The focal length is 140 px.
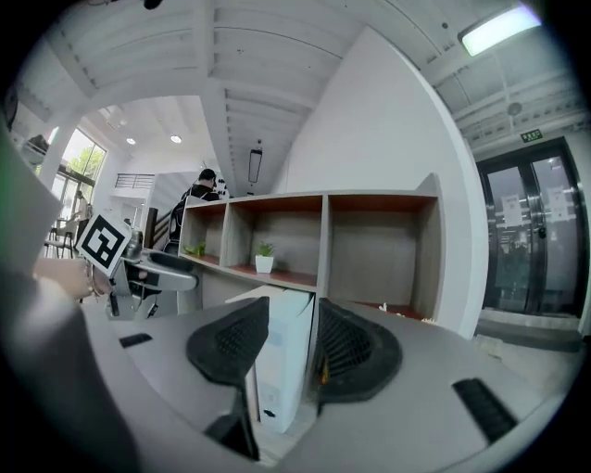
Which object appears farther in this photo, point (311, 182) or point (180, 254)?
point (311, 182)

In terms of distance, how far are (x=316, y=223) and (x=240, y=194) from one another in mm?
4656

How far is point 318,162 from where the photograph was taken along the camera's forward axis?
1.097m

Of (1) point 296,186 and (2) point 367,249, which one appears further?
(1) point 296,186

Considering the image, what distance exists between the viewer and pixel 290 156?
2.150 m

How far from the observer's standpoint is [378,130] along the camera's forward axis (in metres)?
0.486

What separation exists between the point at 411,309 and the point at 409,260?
13.6 cm

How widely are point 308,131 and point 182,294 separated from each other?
188.9cm

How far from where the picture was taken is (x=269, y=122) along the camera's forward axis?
170.7 cm

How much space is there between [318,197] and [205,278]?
0.661m

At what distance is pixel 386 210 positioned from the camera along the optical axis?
1.121 feet

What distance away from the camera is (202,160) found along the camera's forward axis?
13.002ft

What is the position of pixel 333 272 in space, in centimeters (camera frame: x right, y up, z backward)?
(10.9, -10.5, -39.5)

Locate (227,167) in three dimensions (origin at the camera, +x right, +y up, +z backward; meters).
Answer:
(-1.546, 1.555, -2.770)

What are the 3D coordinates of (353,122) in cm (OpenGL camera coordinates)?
(34.7, 67.5, -65.4)

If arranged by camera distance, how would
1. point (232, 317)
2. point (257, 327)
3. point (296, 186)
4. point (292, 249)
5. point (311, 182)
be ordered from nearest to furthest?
1. point (232, 317)
2. point (257, 327)
3. point (292, 249)
4. point (311, 182)
5. point (296, 186)

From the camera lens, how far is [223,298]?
0.560 metres

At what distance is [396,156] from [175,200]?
4438 mm

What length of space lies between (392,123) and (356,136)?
0.252m

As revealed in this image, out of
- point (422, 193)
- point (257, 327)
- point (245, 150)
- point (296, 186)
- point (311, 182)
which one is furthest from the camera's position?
point (245, 150)

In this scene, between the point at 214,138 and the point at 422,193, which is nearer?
the point at 422,193

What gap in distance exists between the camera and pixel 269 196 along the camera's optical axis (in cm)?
35.6

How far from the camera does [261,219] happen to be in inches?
20.41
